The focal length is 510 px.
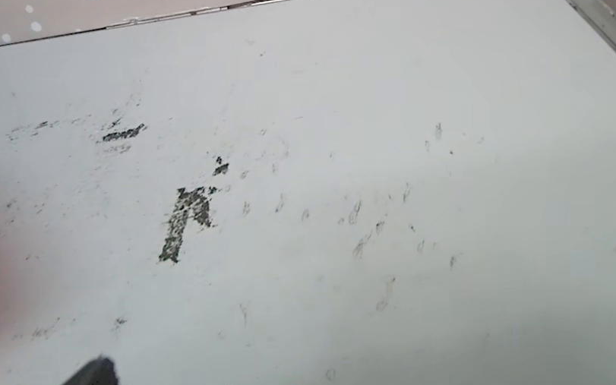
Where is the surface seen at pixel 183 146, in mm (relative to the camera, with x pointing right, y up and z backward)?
(-75, 29, -328)

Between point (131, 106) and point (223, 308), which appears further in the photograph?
point (131, 106)

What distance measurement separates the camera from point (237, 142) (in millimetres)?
322

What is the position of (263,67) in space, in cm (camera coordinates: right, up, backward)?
(-3.1, 8.6, -37.0)

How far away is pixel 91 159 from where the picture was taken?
1.099 ft

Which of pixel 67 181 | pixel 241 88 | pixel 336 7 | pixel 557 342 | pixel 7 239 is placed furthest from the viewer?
pixel 336 7

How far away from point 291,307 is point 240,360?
0.028 m

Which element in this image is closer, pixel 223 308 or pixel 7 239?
pixel 223 308

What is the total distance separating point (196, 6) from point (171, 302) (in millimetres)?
310

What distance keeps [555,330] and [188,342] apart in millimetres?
154

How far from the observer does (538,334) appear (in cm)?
21.2

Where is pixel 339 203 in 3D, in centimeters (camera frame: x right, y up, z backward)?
(1.8, -0.4, -27.6)

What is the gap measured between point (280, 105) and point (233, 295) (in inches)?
5.12

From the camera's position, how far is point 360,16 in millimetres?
396

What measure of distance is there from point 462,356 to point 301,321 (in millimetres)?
69

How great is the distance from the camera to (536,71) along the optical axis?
0.317m

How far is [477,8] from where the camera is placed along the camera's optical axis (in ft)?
1.233

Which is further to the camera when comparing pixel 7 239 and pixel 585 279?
pixel 7 239

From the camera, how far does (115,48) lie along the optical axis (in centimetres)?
42.3

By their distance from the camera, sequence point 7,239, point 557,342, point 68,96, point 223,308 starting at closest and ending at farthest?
point 557,342
point 223,308
point 7,239
point 68,96

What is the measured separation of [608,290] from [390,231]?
10.0 centimetres

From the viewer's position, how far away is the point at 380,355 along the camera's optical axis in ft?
0.724

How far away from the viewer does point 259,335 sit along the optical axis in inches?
9.36
